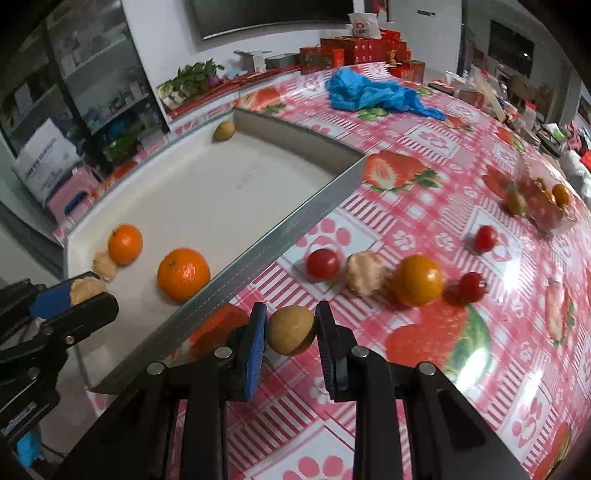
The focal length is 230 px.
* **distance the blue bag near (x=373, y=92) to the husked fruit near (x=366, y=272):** 0.318 metres
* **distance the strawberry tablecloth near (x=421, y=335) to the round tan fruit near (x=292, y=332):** 0.091 metres
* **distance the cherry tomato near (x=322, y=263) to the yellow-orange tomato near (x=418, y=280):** 0.062 metres
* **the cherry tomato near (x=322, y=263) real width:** 0.022 metres
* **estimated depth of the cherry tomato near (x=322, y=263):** 0.145 metres
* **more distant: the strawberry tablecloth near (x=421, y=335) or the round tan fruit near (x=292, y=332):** The strawberry tablecloth
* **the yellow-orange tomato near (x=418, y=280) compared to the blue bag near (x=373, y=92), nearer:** The yellow-orange tomato
